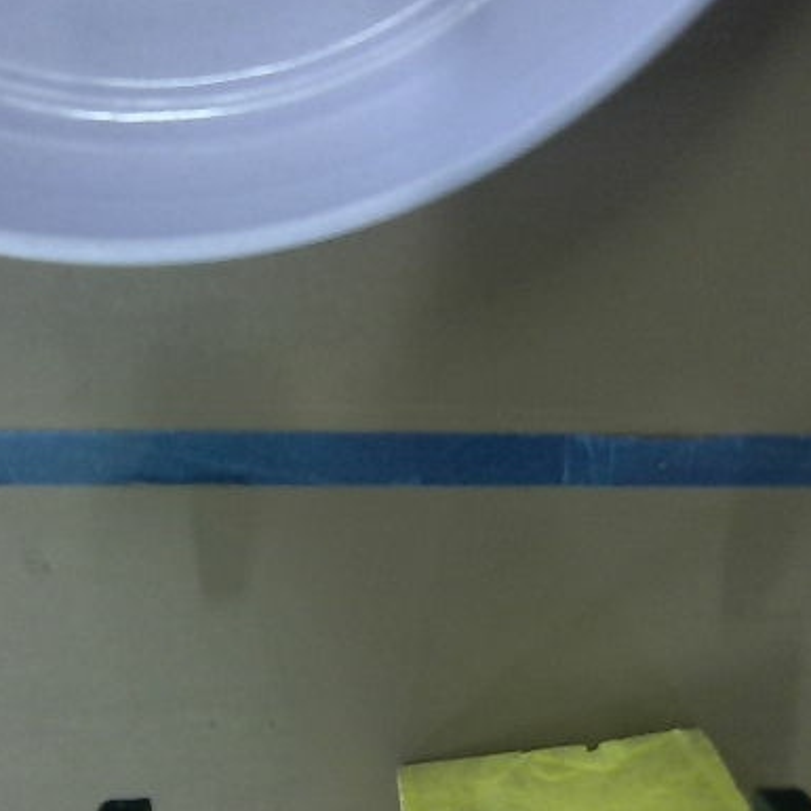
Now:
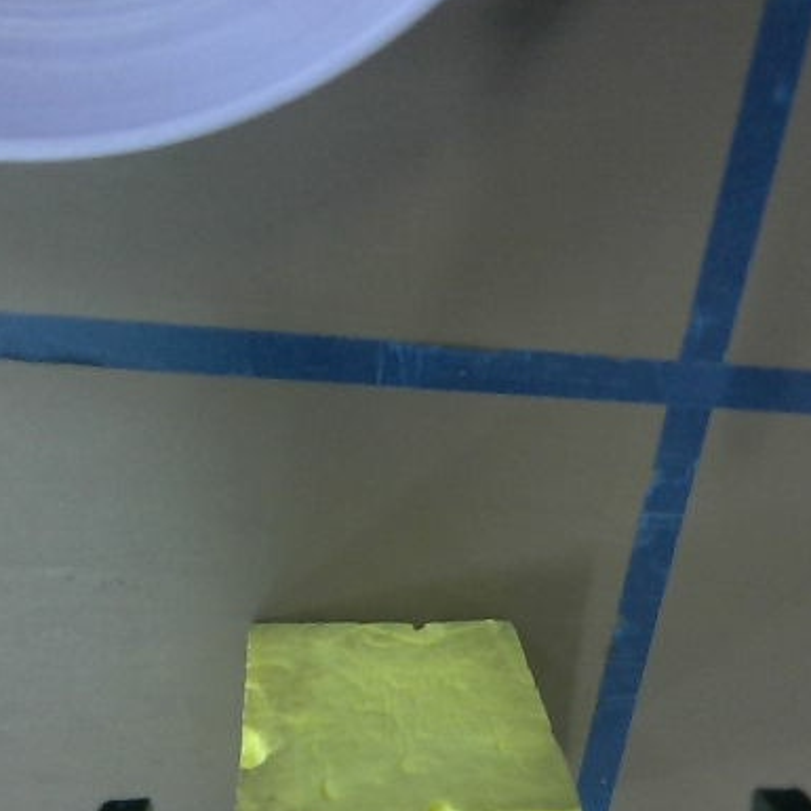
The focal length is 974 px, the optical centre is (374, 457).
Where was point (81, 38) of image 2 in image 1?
[229, 116]
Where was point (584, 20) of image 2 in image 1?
[803, 51]
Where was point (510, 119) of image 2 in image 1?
[717, 171]
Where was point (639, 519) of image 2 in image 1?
out of view
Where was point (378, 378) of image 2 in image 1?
[563, 477]
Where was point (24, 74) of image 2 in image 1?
[167, 162]
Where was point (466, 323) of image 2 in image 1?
[666, 408]
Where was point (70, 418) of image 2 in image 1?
[212, 544]
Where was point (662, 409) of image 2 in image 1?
out of view
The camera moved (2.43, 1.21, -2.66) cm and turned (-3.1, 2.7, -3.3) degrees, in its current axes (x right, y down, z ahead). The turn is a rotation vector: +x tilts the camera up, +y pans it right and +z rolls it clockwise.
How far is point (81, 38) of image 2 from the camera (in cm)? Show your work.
Match in image 1: (229, 116)
Lens distortion: small
Corrected for the turn = (229, 116) rotated by (3.1, -2.7, 3.3) degrees = (200, 43)
Disparity in x = 200 - 81 = 119 px
Pixels from centre = 200 - 374 = -174 px
Depth = (focal length * move right - pixels from centre * move ahead) / disparity = (974 * 2.43 - (-174) * (-2.66)) / 119 = (2366.82 - 462.84) / 119 = 1903.98 / 119 = 16.0 cm
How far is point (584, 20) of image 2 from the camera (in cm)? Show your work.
Match in image 1: (803, 51)
Lens distortion: small
Corrected for the turn = (803, 51) rotated by (3.1, -2.7, 3.3) degrees = (783, 21)
Disparity in x = 783 - 584 = 199 px
Pixels from centre = 783 - 374 = 409 px
Depth = (focal length * move right - pixels from centre * move ahead) / disparity = (974 * 2.43 - 409 * (-2.66)) / 199 = (2366.82 - (-1087.94)) / 199 = 3454.76 / 199 = 17.4 cm
